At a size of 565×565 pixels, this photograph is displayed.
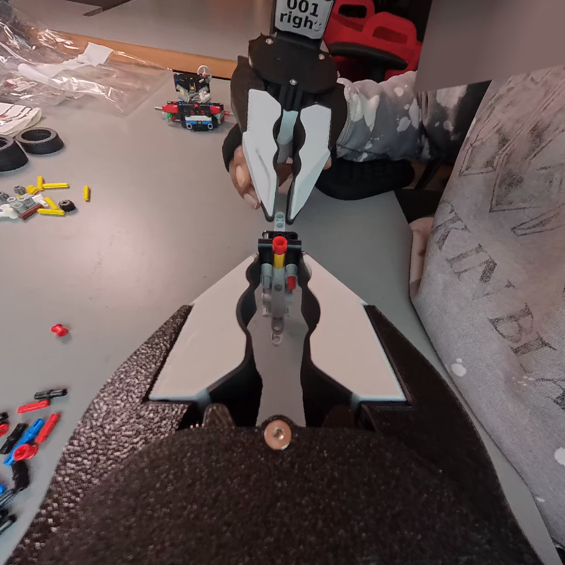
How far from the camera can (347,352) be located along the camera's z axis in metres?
0.076

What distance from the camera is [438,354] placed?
0.677 feet

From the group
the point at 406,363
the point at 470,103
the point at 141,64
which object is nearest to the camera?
the point at 406,363

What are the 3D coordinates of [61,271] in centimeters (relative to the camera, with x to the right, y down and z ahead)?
(-20.0, -1.0, 21.4)

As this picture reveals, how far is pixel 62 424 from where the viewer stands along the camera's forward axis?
0.153 metres

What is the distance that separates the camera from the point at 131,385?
0.214 feet

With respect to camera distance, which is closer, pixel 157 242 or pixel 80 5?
pixel 157 242

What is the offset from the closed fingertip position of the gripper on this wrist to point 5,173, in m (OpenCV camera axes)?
(-0.322, -0.113, 0.123)

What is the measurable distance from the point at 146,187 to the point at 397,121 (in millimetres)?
335

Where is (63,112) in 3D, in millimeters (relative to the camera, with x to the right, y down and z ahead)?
(-337, -262, 365)

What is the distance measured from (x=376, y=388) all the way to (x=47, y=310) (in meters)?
0.252

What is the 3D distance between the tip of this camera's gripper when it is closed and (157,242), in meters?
0.162

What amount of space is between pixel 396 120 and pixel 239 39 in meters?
0.561

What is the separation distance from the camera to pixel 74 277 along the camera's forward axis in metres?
0.213

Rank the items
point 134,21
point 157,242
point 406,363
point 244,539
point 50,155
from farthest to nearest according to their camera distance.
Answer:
point 134,21 > point 50,155 > point 157,242 > point 406,363 > point 244,539

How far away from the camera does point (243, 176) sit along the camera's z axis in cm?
20.1

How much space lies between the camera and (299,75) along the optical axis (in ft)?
0.609

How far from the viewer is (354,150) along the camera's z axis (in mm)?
333

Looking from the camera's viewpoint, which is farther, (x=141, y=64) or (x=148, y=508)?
(x=141, y=64)

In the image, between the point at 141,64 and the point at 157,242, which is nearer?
the point at 157,242

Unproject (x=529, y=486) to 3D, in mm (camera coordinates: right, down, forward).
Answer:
(169, 140, 162)

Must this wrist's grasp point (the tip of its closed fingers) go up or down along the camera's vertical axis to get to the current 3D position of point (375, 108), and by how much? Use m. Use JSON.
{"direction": "up", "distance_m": 0.205}

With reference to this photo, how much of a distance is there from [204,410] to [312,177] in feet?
0.523

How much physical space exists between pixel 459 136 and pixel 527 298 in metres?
0.234

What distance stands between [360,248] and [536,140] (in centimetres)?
15.4

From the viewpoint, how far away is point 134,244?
0.792 ft

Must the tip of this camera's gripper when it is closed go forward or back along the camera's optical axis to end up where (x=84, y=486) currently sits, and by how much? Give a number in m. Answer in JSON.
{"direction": "back", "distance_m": 0.105}
